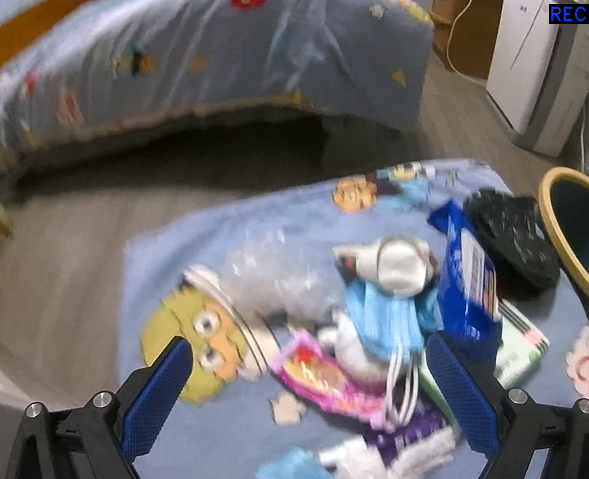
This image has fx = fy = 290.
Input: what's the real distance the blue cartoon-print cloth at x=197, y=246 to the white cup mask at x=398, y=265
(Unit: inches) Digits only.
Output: 8.6
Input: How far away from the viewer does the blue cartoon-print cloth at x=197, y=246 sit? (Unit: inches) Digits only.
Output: 12.5
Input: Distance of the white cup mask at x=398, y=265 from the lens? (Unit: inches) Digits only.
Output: 8.6
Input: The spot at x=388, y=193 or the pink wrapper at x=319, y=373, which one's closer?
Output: pink wrapper at x=319, y=373
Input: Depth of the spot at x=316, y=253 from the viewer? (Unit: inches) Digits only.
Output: 11.8
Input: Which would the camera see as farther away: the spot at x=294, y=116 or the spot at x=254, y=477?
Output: spot at x=294, y=116
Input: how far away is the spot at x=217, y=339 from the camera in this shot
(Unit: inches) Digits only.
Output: 10.0
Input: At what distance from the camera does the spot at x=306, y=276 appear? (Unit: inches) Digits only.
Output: 9.7
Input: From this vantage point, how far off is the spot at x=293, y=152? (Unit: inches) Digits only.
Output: 30.2
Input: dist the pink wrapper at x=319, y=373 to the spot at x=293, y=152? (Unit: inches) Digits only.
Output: 25.6
